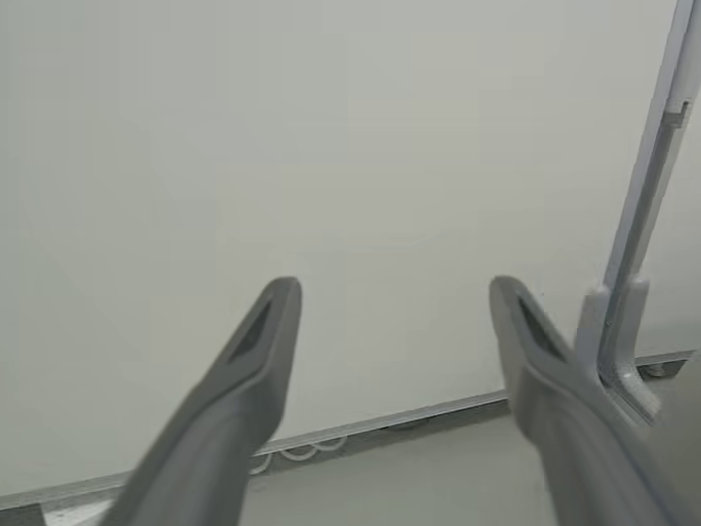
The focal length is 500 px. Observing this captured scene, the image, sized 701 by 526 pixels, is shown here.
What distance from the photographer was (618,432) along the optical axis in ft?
0.21

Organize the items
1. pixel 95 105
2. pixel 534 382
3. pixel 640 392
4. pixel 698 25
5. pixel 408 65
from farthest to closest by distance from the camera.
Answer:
pixel 640 392 → pixel 698 25 → pixel 408 65 → pixel 95 105 → pixel 534 382

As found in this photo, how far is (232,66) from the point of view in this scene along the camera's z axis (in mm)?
452

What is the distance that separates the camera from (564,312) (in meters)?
0.69

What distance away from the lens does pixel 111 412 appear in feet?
1.89

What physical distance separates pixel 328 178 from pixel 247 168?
79 mm

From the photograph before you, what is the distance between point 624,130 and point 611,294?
258 mm

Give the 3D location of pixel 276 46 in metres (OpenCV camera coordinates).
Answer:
(-0.065, -0.192, 0.453)

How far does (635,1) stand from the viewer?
20.12 inches

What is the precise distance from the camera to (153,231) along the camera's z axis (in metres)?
0.50

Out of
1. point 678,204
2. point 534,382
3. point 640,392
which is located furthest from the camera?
point 640,392

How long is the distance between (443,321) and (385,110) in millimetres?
281

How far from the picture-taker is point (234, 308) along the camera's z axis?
0.56m

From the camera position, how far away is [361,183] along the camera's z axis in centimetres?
52.8

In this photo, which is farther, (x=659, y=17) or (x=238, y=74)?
(x=659, y=17)

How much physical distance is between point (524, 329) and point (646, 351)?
0.87 m

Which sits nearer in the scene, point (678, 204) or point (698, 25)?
point (698, 25)

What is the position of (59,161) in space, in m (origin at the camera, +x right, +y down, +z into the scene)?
(-0.246, -0.087, 0.454)

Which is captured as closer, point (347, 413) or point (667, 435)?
point (667, 435)

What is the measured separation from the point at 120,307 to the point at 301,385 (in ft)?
0.73

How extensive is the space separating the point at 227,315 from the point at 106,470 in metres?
0.24

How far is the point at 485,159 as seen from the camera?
552 mm

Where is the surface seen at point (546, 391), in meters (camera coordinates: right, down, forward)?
(0.029, 0.019, 0.072)
